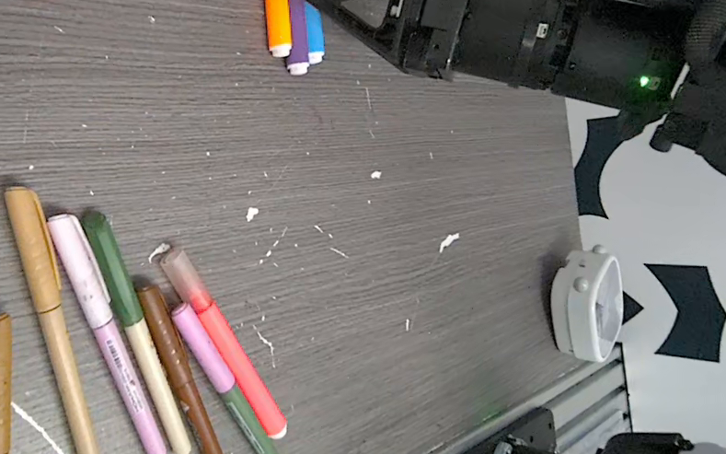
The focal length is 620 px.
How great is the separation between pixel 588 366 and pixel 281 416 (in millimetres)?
496

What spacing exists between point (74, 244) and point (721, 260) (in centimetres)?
72.8

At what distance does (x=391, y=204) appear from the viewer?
1.714 ft

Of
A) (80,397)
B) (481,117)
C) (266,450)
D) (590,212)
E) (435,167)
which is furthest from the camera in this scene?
(590,212)

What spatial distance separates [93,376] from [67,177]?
9.8 cm

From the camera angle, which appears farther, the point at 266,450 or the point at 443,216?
the point at 443,216

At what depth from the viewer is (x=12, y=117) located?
269 mm

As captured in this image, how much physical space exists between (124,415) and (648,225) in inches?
27.05

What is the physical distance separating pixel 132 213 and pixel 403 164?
0.874 feet

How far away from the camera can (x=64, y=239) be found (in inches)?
11.08

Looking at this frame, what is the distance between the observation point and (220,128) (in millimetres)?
379

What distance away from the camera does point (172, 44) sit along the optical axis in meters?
0.349

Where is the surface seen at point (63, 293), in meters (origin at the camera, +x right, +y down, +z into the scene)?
(-0.150, 0.033, 0.291)

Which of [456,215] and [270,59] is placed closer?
[270,59]

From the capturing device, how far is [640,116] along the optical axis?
0.387m

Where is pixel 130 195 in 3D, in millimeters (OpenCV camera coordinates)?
(-128, -16, 325)

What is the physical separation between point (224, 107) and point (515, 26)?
0.173m

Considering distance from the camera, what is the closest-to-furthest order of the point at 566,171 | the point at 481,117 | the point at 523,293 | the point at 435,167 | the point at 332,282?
1. the point at 332,282
2. the point at 435,167
3. the point at 481,117
4. the point at 523,293
5. the point at 566,171

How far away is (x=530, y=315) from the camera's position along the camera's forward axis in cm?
70.3

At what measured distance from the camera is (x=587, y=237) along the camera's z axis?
2.889 feet

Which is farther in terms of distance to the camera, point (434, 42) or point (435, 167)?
point (435, 167)

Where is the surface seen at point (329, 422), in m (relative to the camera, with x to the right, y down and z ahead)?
(-0.028, 0.124, 0.457)

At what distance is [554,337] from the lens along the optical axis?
0.742 m
